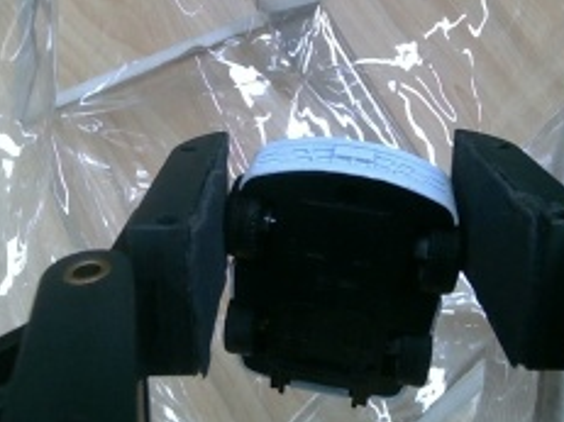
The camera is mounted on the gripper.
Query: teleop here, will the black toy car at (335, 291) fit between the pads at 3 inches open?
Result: yes
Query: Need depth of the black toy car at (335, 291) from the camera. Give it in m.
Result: 0.094 meters
